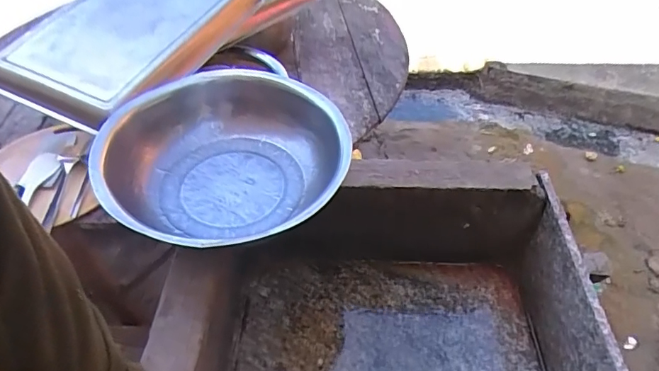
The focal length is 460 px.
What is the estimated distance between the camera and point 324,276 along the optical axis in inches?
34.97

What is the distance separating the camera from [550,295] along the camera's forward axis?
0.756 meters

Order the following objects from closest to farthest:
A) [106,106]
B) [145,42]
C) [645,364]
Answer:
[106,106] → [145,42] → [645,364]

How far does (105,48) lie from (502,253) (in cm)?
94.5

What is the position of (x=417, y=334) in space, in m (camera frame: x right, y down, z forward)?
(0.155, 0.262, 0.813)

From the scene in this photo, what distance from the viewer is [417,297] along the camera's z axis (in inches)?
33.91

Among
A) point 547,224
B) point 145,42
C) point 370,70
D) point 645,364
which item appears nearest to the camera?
point 547,224

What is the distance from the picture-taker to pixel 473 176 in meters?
0.772

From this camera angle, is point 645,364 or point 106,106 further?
point 645,364

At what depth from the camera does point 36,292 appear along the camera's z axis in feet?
0.799

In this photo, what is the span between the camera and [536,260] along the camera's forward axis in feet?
2.623

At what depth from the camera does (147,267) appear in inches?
68.31

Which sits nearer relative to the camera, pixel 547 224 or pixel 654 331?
pixel 547 224

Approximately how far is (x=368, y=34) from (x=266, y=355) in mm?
1068

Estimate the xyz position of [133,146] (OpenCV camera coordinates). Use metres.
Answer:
(-0.306, -0.061, 0.723)

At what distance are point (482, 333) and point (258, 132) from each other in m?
0.535

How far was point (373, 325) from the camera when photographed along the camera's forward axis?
2.709 feet

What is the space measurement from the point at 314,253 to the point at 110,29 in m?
0.720

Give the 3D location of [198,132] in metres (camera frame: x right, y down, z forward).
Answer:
(-0.232, -0.094, 0.817)

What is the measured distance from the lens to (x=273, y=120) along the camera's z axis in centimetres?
82.3

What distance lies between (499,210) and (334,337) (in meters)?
0.361

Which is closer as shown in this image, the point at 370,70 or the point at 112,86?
the point at 112,86

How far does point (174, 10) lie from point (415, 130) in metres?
1.459
